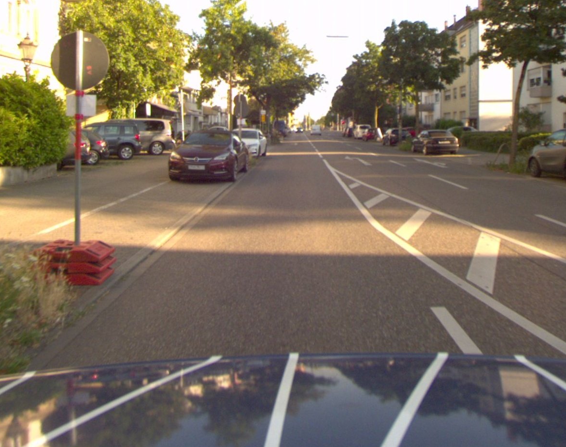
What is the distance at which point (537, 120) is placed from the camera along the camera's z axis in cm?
3309

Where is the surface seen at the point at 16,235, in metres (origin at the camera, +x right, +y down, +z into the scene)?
(-3.95, 0.14, 6.82)

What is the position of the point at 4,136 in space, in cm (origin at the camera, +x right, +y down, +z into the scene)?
(-638, -201, 1006)

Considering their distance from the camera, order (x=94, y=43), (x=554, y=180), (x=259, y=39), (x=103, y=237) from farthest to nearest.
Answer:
(x=94, y=43)
(x=259, y=39)
(x=554, y=180)
(x=103, y=237)

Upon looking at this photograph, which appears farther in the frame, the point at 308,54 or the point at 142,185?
the point at 308,54

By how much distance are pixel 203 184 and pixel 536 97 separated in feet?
102

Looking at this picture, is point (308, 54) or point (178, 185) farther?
point (308, 54)

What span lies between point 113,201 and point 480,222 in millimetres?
7314

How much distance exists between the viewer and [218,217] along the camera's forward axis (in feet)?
27.7

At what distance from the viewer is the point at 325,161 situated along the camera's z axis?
19.1 meters

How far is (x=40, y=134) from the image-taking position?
11282 millimetres

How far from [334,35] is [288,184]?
20.8 metres

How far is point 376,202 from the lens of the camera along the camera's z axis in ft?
30.0

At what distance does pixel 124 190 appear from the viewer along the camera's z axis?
36.6 ft

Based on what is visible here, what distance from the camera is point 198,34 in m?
17.3

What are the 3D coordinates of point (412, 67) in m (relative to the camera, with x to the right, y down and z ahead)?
(7.65, -9.16, 24.56)

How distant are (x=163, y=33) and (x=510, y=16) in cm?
1986

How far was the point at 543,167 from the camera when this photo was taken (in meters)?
12.8

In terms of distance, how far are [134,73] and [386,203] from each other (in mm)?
18865

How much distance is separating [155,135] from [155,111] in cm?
2032

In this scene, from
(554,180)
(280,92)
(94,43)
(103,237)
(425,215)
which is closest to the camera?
(103,237)

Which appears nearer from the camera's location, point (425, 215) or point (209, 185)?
point (425, 215)

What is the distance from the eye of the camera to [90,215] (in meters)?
8.26
